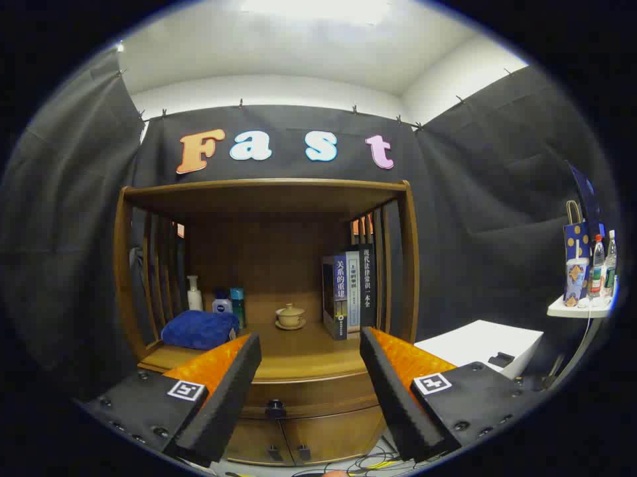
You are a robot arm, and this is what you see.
The 3D distance between the folded blue towel at (x=201, y=328) and the lidded cup at (x=290, y=316) comes to 10in.
The lidded cup at (x=290, y=316) sits 23in from the camera.
When the spot at pixel (x=150, y=206) and the spot at pixel (x=490, y=275) are compared by camera distance, the farther is the spot at pixel (x=490, y=275).
